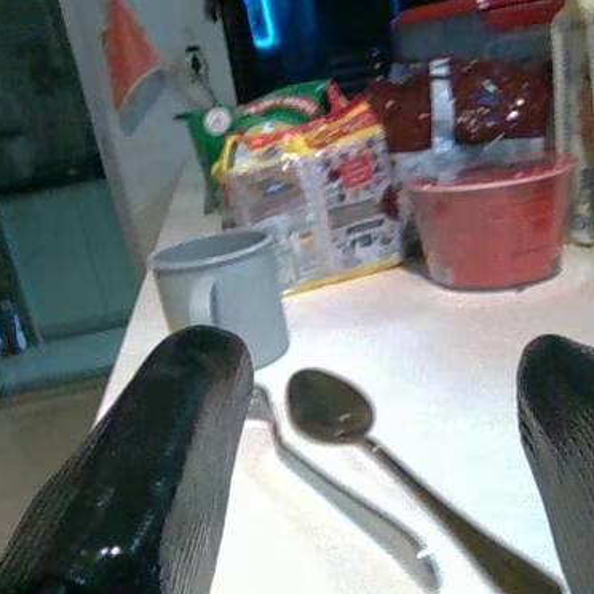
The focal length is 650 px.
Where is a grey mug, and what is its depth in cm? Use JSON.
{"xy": [217, 280], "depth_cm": 38.2}
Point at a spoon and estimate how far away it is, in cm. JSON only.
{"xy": [331, 409], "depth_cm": 32.4}
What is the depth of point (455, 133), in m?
0.53
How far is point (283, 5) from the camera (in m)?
0.63
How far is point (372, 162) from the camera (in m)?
0.53
